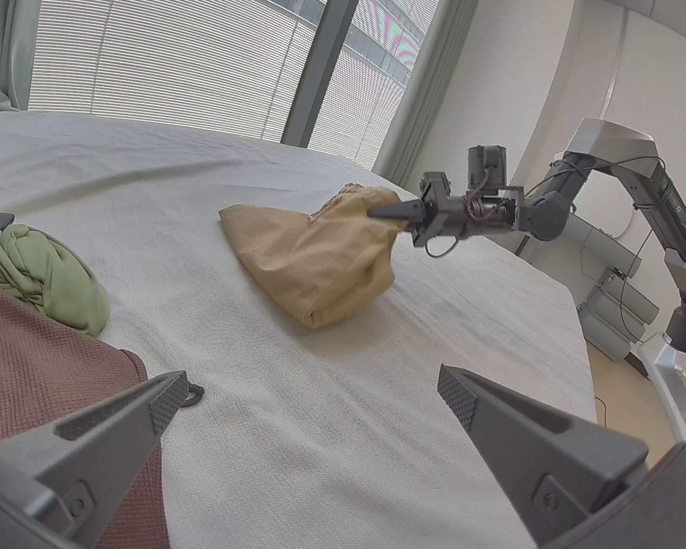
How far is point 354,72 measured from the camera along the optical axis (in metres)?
1.346

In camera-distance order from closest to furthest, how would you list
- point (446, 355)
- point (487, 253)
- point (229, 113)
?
point (446, 355)
point (487, 253)
point (229, 113)

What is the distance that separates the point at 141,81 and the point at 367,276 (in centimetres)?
119.7

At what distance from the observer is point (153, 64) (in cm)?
71.0

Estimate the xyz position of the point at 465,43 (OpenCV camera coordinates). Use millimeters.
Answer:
(1045, -1768, 1586)

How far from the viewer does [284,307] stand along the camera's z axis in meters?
0.276

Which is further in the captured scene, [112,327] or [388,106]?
[388,106]

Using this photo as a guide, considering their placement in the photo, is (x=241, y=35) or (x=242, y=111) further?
(x=242, y=111)

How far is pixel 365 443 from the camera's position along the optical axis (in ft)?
0.649

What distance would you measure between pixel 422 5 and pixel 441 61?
434 mm

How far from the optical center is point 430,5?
1344 millimetres

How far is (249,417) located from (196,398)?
4.0cm

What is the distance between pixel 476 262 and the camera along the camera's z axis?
684 millimetres

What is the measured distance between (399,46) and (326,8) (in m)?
0.630

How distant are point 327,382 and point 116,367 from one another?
0.166 m

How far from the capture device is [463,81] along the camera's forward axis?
1705mm

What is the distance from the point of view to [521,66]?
1.430 meters

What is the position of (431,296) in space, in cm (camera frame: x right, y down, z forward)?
(14.7, 3.8, 44.5)

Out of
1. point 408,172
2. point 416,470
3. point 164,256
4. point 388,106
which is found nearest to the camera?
point 416,470

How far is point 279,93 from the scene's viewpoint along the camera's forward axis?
47.77 inches

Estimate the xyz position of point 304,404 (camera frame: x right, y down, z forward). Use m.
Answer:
(-0.029, 0.104, 0.206)

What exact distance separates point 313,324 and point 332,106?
1544 mm

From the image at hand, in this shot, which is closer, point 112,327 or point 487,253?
point 112,327
